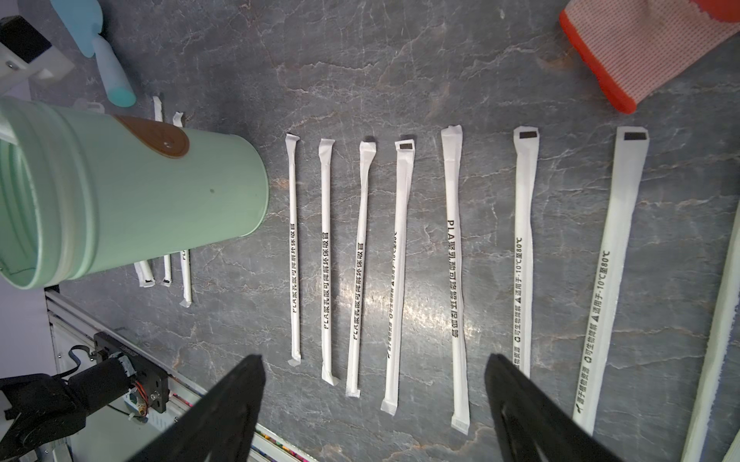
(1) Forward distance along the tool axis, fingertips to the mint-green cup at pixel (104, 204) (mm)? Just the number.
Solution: 79
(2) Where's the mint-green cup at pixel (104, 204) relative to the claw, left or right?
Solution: left
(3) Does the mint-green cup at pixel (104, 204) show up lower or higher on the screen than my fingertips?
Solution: higher
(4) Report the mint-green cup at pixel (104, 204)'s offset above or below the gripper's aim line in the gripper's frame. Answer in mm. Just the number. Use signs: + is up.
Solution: 29
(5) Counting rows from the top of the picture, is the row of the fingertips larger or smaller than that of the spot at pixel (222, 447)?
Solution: smaller
